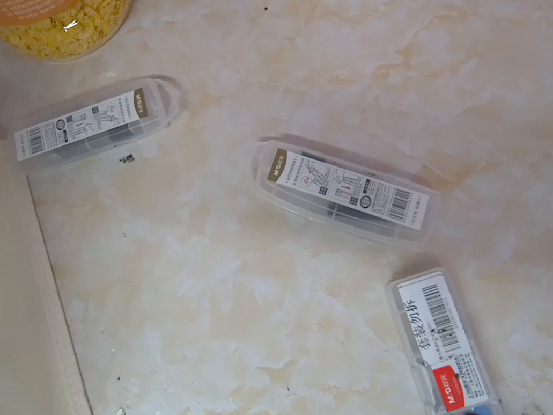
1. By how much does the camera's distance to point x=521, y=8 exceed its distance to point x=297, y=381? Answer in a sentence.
Taking point x=297, y=381 as the reference, point x=521, y=8 is farther away by 5.7 centimeters.
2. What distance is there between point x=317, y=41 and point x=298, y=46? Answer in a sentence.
The actual distance between point x=317, y=41 and point x=298, y=46 is close to 1.6 centimeters.
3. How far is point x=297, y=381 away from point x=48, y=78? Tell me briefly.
The Euclidean distance from point x=297, y=381 to point x=48, y=78 measures 32.4 centimeters.
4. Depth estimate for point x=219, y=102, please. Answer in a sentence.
The distance between the camera and point x=219, y=102 comes out to 31.0 centimeters.
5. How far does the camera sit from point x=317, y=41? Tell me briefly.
Point x=317, y=41 is at a depth of 31.5 centimeters.
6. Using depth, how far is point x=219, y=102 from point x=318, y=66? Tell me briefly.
The distance separating point x=219, y=102 and point x=318, y=66 is roughly 8.7 centimeters.
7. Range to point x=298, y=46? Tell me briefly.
The z-distance from the camera to point x=298, y=46 is 31.6 centimeters.
